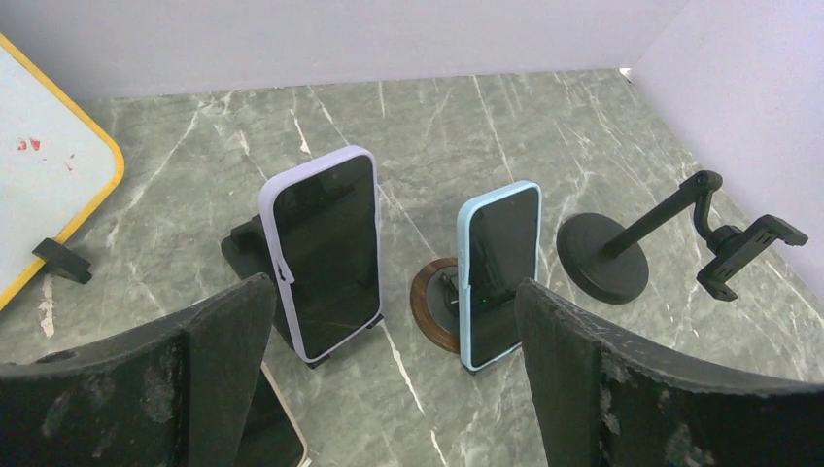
[request] I need to center on the blue-cased phone at (500, 268). Shift left or right?
[reply] Right.
[request] whats the distance gripper tips -> the lilac-cased phone at (326, 248)
[reply] 12.0 cm.
[request] How much approach distance remains between the fingertips and the blue-cased phone at (500, 268)?
[reply] 10.2 cm.
